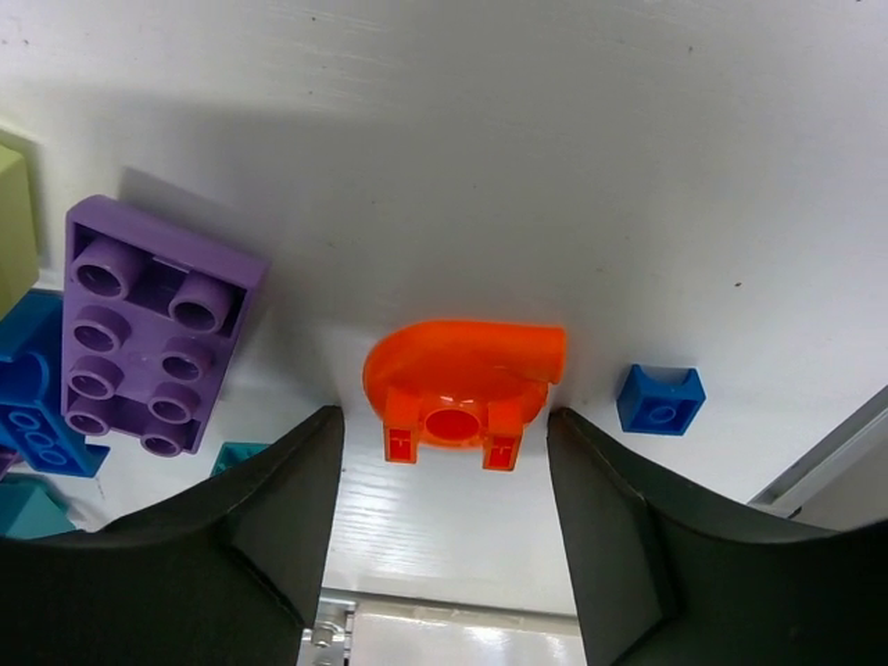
<question>Which side should I shove the lime green brick at x=17, y=221 from, left or right, so it slides out of the frame across the more distant side edge?</question>
<answer>Left</answer>
<question>Suppose a haze effect is added that grows stronger toward the bottom of the picture; which of the purple brick at x=158, y=294 or the small blue brick at x=652, y=408 looks hazier?</question>
<answer>The small blue brick</answer>
<question>Consider two statements: the small blue brick at x=652, y=408 is to the right of the orange lego at x=451, y=385, and the small blue brick at x=652, y=408 is to the left of the orange lego at x=451, y=385. Which statement fails, the first claim or the second claim?</question>
<answer>The second claim</answer>
<question>Suppose the picture is rotated 270 degrees counterclockwise. Is the small blue brick at x=652, y=408 then in the top or bottom half?</question>
<answer>Bottom</answer>
<question>Suppose the wrist-camera picture is spun 180 degrees. Of the lime green brick at x=17, y=221 or the small blue brick at x=652, y=408, which ends up closer to the image's top?</question>
<answer>The small blue brick</answer>
<question>When the lime green brick at x=17, y=221 is dragged toward the photo's centre, which side of it leads, left or right?</question>
<answer>Right</answer>
